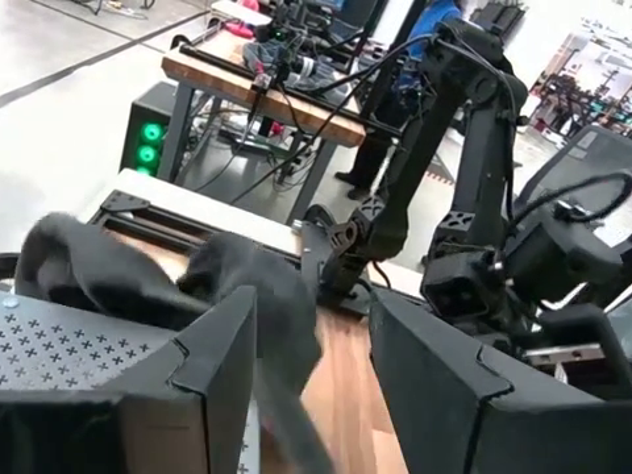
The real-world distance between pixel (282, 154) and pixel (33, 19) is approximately 9.3 feet.
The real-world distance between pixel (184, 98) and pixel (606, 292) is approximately 4.9 feet.
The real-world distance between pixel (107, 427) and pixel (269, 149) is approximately 9.7 feet.
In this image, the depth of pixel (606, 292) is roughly 2.2 feet.
